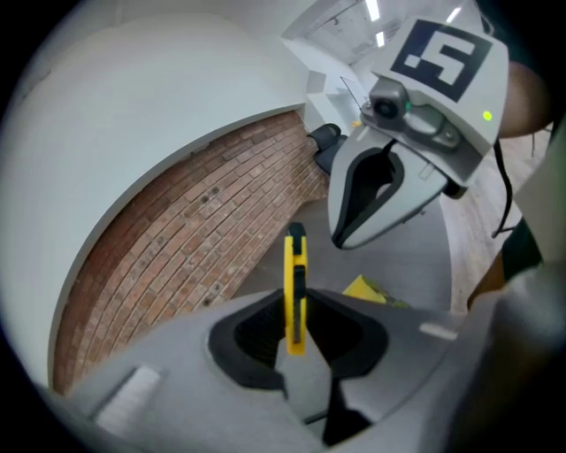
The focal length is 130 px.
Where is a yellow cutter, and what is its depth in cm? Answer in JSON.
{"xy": [294, 266], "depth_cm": 10.8}
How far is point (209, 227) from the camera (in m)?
0.619
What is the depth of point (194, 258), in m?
0.565
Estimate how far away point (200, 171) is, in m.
0.592
